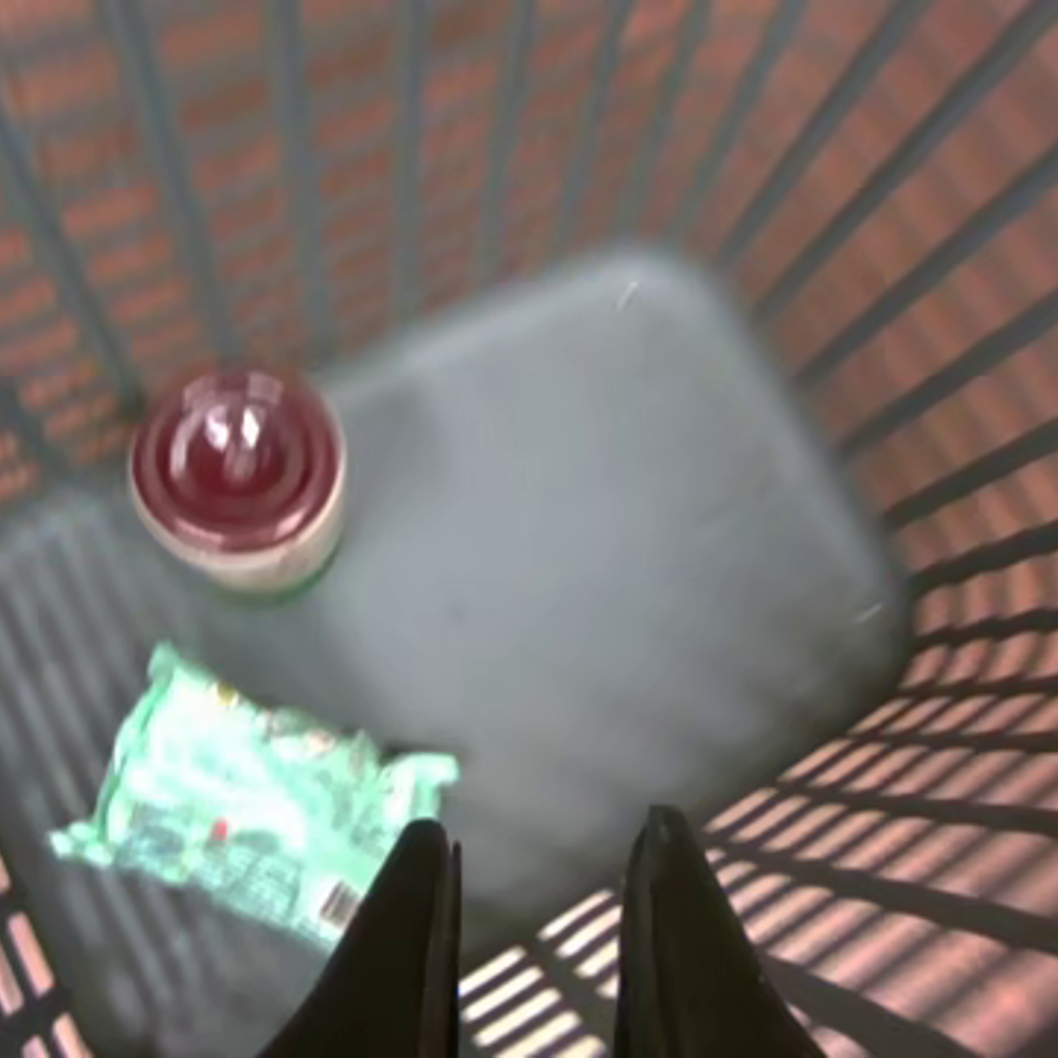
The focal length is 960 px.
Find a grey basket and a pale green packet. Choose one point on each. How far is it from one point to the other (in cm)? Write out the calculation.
Grey basket: at (936, 289), depth ~ 33.2 cm
Pale green packet: at (257, 803), depth ~ 32.8 cm
Offset across the image ~ 29.5 cm
Depth offset = 33.2 - 32.8 = 0.4 cm
Distance = sqrt(offset across the image**2 + depth offset**2) = sqrt(29.5**2 + 0.4**2) = 29.5 cm
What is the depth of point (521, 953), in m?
0.328
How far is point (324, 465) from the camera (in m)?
0.303
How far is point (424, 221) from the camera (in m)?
0.340
